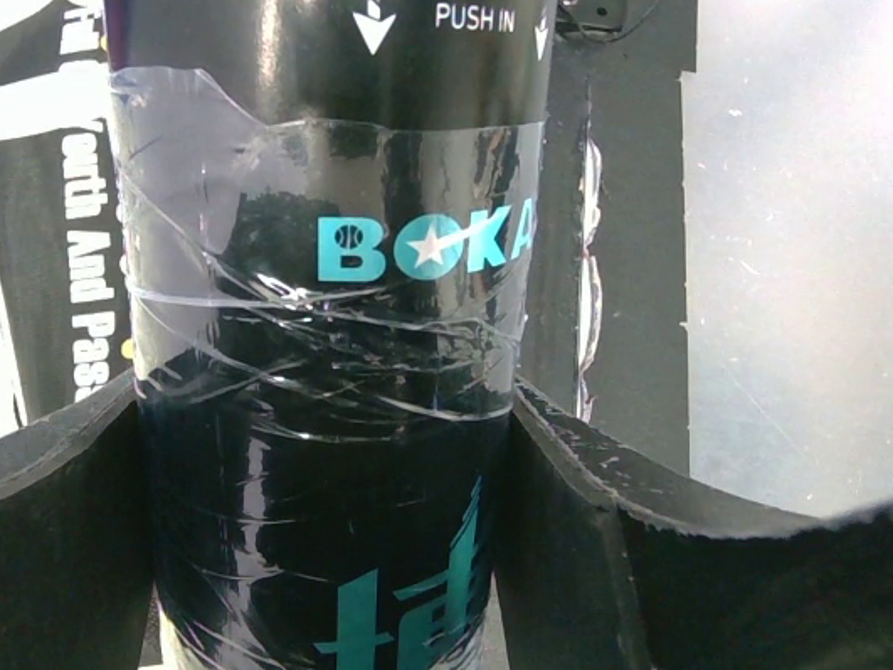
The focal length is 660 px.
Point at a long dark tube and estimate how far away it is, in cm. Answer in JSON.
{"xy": [332, 137], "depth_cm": 7.2}
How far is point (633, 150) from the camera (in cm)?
35.3
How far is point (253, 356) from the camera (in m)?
0.081
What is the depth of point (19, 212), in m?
0.296
